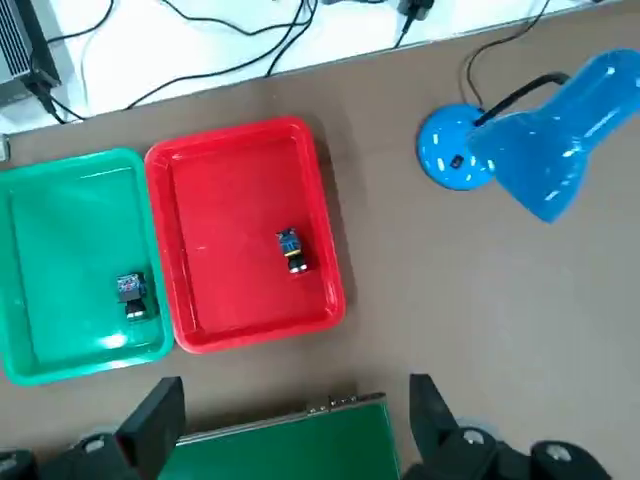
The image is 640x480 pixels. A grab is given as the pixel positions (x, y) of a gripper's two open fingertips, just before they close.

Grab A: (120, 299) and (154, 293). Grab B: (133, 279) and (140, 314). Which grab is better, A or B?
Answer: A

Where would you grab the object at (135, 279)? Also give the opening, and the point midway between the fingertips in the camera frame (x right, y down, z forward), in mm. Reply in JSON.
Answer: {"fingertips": [[116, 301], [158, 291]], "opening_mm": 69, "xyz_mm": [-289, 86, 607]}

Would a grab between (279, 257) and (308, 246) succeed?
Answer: Yes

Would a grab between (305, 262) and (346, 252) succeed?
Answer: No

